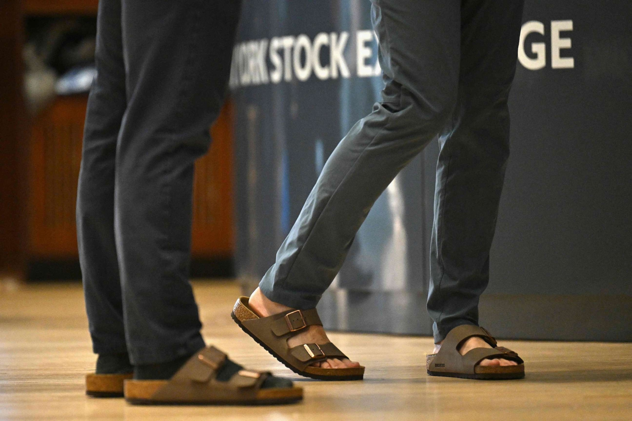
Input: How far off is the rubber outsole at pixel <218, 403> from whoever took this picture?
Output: That's 2029mm.
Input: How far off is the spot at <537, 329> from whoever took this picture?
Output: That's 3041mm.
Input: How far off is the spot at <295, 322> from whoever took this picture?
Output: That's 2329mm.
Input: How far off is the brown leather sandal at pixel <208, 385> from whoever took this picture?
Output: That's 2004mm.
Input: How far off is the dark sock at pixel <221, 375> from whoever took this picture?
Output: That's 2017mm.
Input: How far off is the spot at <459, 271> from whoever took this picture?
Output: That's 2476mm.
